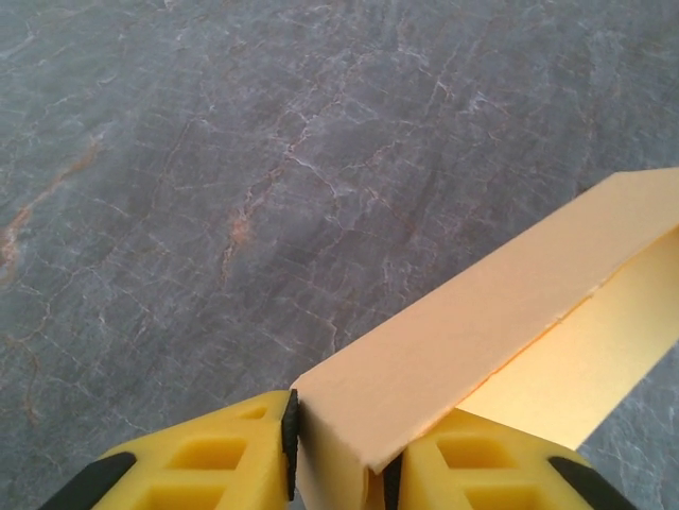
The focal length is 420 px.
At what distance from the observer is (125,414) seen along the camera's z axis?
0.181 m

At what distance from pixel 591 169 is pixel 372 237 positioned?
18.1 centimetres

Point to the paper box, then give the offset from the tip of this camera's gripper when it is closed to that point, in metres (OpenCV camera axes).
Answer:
[488,329], offset (0.033, -0.018, -0.001)

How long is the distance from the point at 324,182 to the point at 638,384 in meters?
0.209

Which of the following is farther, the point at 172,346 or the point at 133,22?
the point at 133,22

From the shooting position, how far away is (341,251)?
236mm

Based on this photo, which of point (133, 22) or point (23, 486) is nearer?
point (23, 486)

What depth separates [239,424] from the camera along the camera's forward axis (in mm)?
72

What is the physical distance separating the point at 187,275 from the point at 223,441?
0.157 m

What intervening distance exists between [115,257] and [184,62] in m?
0.154

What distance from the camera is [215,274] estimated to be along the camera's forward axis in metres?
0.217

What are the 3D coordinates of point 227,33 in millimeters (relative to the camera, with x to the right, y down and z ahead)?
(-79, -165, 308)

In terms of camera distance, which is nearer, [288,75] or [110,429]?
[110,429]

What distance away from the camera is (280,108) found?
280mm

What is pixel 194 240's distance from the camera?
225 millimetres

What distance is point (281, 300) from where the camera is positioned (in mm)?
217

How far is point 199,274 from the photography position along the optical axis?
21.6cm

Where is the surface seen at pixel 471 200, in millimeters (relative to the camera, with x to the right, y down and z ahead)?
(88, -36, 268)
